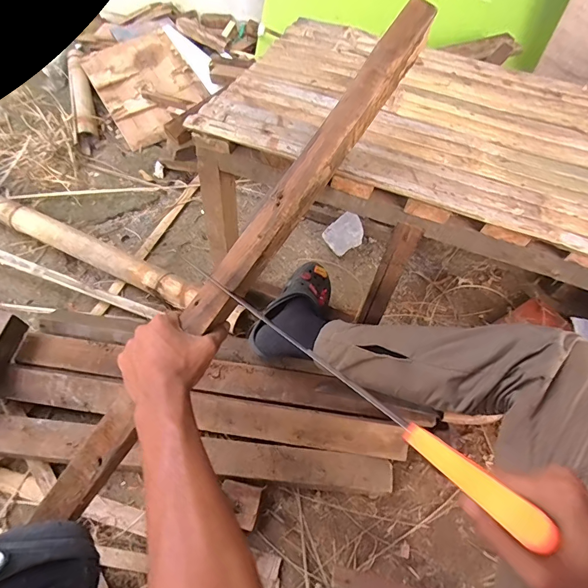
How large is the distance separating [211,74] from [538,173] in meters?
1.152

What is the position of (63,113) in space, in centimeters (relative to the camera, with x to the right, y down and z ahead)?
(-75.6, -59.1, 125.6)

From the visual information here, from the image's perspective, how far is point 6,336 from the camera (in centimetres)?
68.2

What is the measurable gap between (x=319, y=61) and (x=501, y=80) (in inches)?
13.15

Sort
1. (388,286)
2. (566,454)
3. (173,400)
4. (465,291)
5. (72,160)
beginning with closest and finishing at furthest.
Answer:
(173,400), (566,454), (388,286), (465,291), (72,160)

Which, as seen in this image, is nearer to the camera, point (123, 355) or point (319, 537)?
point (123, 355)

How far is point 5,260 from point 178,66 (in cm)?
93.5

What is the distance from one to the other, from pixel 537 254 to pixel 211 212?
49.0cm

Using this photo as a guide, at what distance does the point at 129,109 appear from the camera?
1.298 meters

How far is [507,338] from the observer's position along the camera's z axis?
0.520m

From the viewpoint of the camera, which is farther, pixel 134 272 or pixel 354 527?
pixel 134 272

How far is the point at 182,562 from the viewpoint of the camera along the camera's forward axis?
0.850 ft

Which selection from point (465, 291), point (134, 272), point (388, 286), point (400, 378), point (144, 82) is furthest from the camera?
point (144, 82)

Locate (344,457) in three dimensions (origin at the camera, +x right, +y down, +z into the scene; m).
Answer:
(0.090, 0.290, 0.680)

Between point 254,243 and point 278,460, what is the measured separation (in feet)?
1.350

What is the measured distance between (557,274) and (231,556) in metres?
0.499

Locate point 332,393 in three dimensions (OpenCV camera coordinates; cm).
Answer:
(7.3, 19.1, 73.6)

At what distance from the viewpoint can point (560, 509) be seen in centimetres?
25.8

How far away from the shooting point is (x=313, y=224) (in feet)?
3.539

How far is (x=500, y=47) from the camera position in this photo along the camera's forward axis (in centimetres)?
113.7

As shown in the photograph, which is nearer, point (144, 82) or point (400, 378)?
point (400, 378)

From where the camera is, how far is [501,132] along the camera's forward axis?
0.597 meters

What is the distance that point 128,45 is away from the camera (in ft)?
4.689
